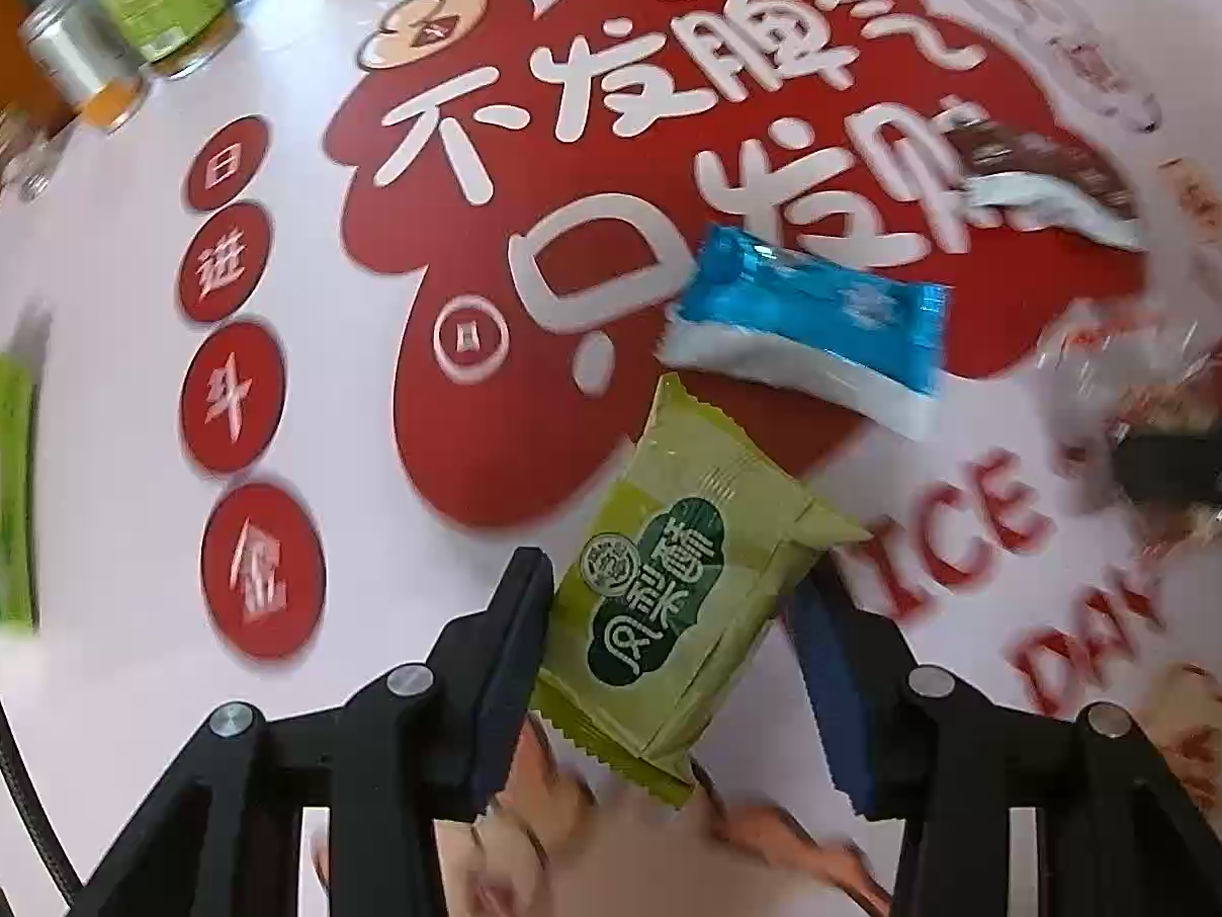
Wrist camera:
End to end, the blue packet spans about 3.1 inches.
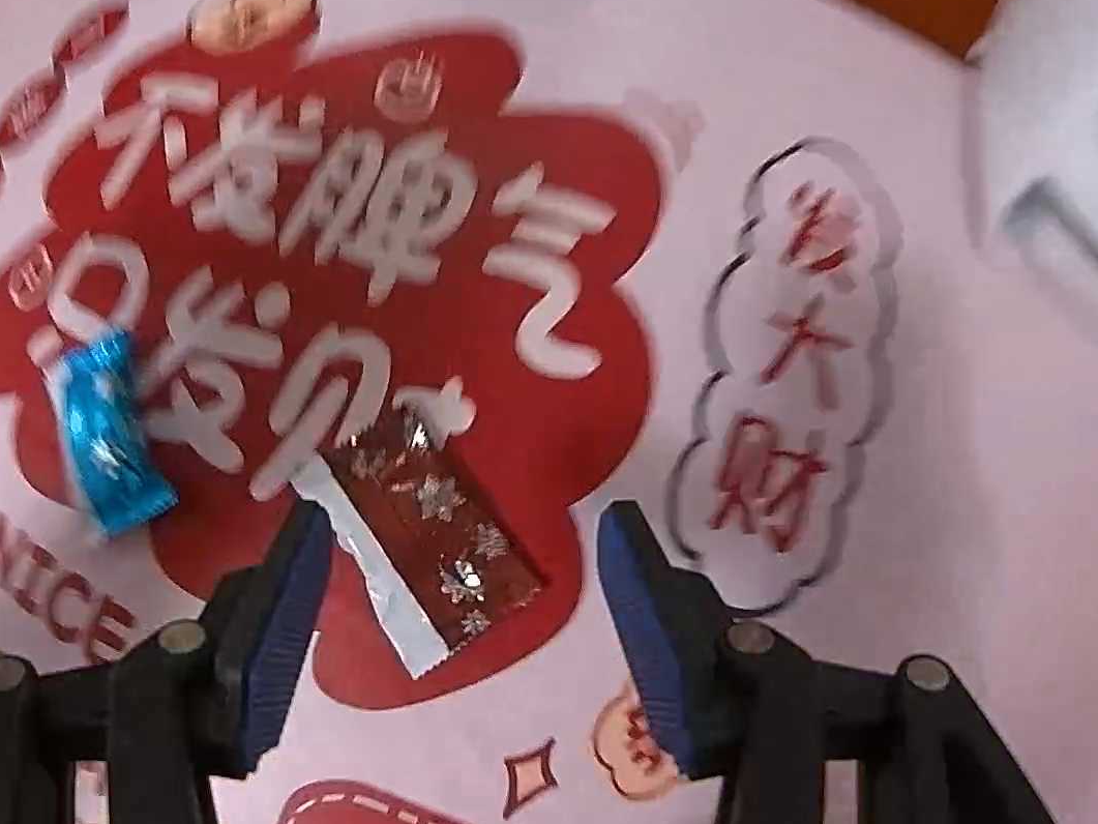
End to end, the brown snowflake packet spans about 3.2 inches.
